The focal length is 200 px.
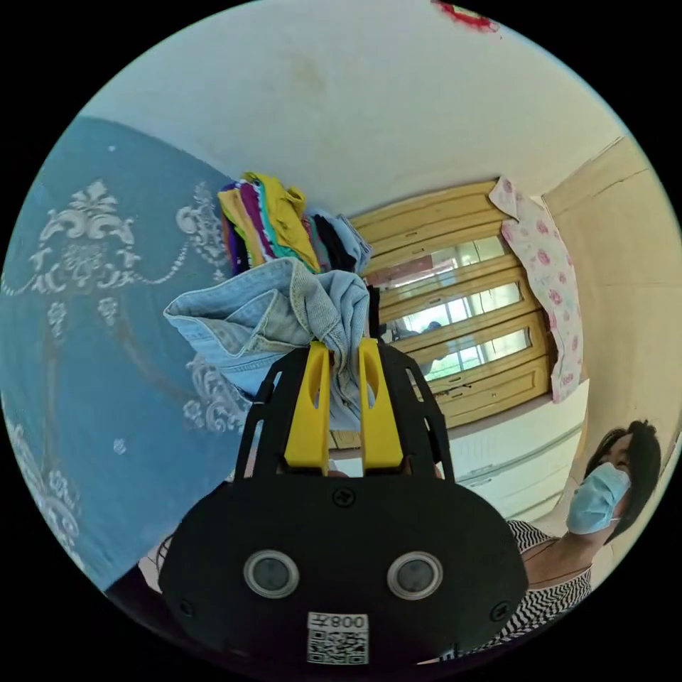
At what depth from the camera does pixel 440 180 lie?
1210 mm

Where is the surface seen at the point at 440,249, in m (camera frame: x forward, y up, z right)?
(1.491, 0.860, 0.836)

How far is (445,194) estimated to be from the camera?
4.430 ft

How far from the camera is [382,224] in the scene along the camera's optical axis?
5.054 ft

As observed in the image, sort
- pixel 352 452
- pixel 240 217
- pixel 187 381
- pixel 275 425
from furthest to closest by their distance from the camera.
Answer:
pixel 352 452, pixel 240 217, pixel 187 381, pixel 275 425

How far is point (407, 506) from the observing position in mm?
44

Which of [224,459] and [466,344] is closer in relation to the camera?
[224,459]

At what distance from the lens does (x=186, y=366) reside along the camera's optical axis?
16.64 inches

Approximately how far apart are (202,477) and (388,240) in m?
1.878

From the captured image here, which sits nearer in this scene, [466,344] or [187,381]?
[187,381]

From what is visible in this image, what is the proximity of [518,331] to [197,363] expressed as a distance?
2.341m

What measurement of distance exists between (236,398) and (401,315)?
5.039 ft

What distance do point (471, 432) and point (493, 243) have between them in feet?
6.113

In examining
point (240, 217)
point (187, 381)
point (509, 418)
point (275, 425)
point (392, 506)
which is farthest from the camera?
point (509, 418)

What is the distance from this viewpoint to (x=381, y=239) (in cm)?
157.0

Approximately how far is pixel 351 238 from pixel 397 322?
879 mm

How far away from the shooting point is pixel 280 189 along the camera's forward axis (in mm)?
641

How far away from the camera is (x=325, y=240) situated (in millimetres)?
1139

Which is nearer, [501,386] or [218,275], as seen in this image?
[218,275]

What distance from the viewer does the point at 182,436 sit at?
34.8 cm

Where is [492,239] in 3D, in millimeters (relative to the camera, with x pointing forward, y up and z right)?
(1401, 1026, 1395)

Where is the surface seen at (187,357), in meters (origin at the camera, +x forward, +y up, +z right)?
(0.434, -0.024, -0.413)

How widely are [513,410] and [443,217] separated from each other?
202.1cm
